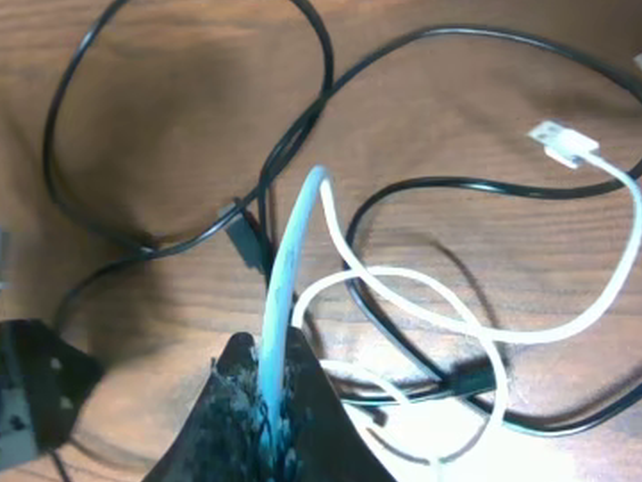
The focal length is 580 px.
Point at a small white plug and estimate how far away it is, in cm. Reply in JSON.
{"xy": [566, 143], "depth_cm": 27.4}
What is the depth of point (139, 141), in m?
0.370
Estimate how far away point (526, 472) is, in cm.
26.6
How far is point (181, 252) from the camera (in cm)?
35.0
